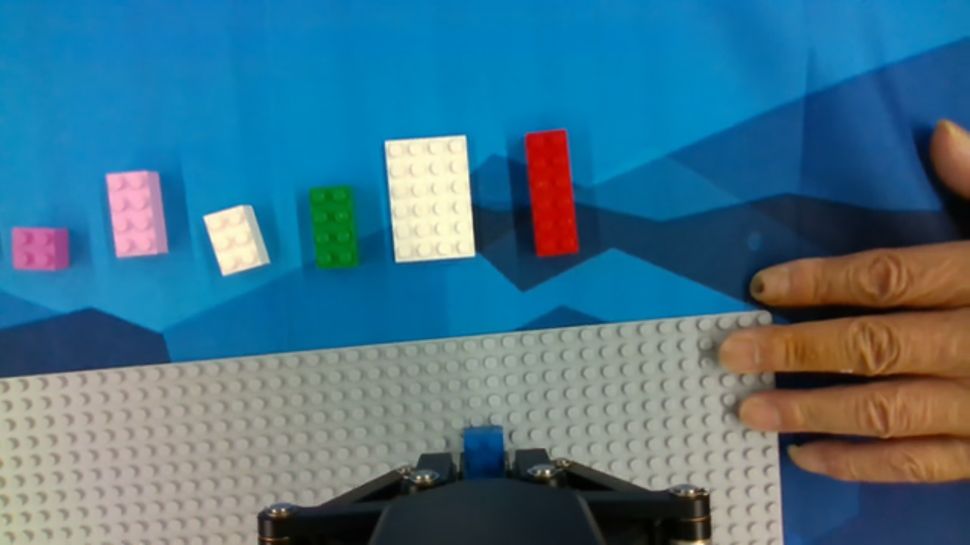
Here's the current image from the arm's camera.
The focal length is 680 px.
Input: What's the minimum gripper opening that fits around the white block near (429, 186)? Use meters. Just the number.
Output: 0.032
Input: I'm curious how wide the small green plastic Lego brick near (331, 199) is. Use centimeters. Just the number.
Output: 1.6
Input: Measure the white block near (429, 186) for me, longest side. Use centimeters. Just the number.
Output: 4.8
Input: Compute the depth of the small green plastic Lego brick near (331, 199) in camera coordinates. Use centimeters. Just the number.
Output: 26.5
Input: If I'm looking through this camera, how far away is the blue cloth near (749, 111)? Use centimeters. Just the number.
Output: 26.7
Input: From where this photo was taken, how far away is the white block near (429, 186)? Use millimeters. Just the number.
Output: 269
